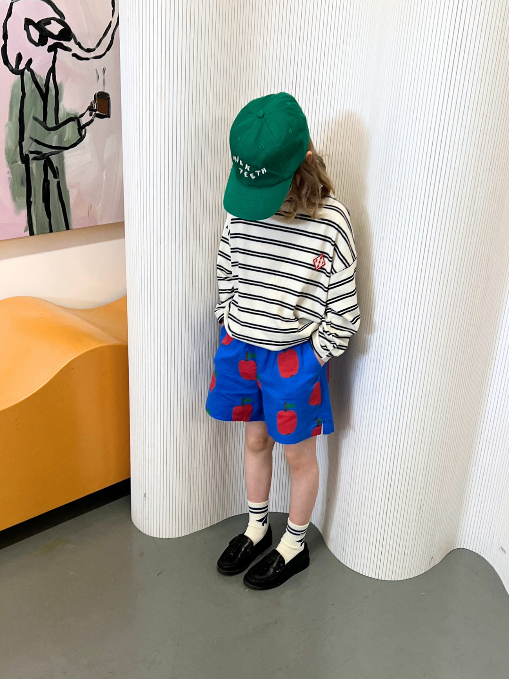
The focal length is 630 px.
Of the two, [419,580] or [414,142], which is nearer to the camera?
[414,142]

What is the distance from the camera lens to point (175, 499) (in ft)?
6.67

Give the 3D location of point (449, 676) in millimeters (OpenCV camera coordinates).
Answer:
(504, 872, 1630)

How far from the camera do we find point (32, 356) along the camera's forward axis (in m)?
1.94

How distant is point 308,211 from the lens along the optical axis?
1.55 metres

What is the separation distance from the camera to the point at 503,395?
6.21 ft

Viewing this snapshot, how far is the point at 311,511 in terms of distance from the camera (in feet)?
6.33

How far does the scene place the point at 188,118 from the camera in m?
1.65

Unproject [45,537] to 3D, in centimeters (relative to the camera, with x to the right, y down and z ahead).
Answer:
(-68, 64, 204)

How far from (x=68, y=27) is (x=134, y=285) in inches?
32.5

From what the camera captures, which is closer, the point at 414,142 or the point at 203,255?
the point at 414,142

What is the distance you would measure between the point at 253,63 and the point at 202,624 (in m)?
1.56

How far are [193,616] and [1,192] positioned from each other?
1.38 metres

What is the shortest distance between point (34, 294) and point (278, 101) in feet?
3.79

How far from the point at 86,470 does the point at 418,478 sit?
41.8 inches

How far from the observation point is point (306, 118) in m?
1.55

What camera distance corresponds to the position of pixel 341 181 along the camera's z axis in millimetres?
1764

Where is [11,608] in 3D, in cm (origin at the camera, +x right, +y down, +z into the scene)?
(-68, 75, 176)

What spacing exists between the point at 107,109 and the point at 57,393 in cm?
96

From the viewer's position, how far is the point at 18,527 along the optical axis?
2.09m
